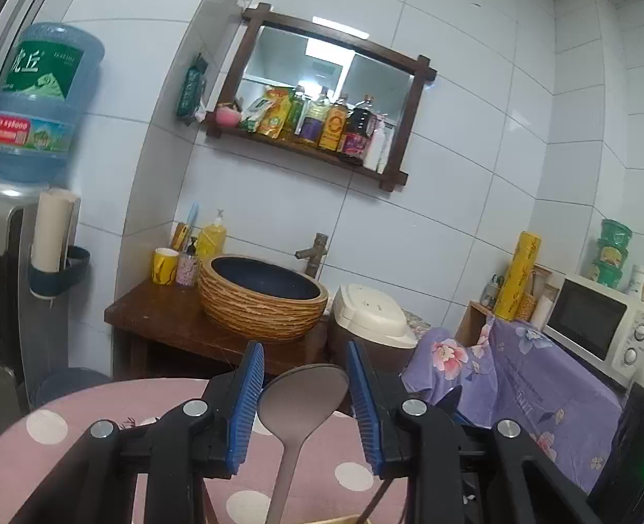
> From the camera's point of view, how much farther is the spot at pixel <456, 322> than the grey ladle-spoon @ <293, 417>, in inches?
about 48.6 inches
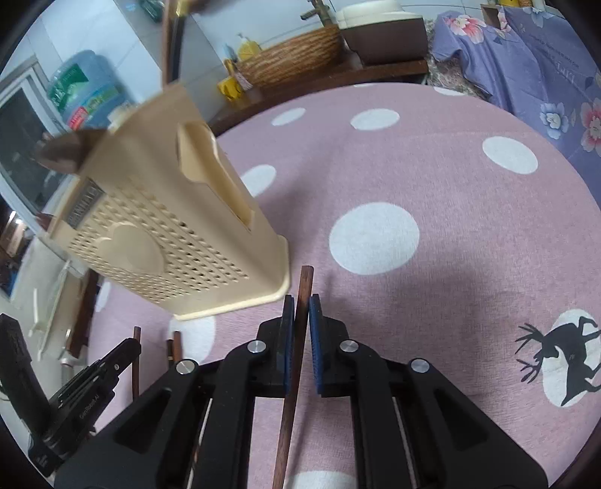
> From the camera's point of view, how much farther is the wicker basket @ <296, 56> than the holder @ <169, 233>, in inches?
about 15.3 inches
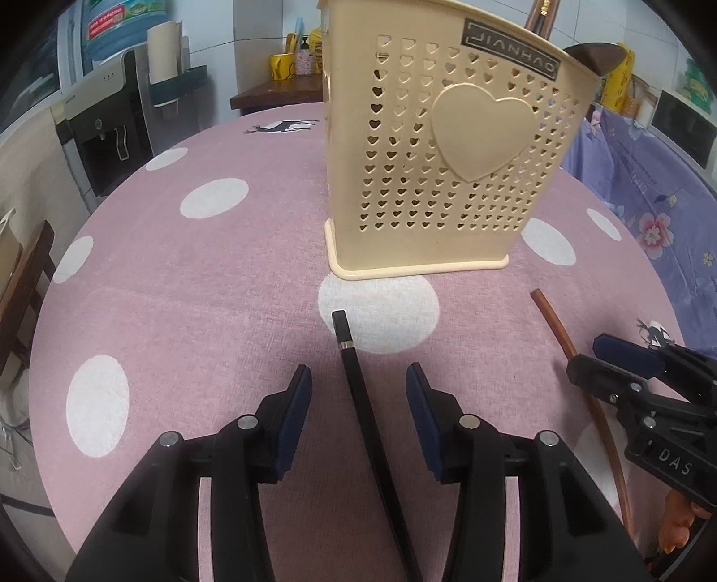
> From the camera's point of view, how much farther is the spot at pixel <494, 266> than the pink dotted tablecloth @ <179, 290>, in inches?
about 1.0 inches
